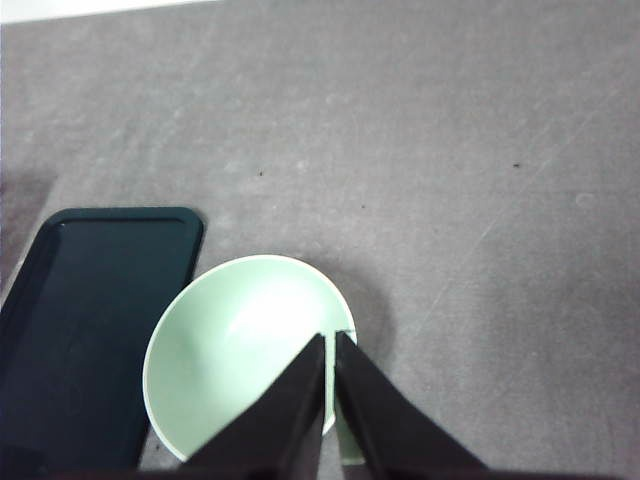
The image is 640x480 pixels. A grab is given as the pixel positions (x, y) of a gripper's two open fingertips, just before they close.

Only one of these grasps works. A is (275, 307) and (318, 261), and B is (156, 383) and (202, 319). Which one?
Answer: A

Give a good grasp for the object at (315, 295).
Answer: [[235, 254], [278, 311]]

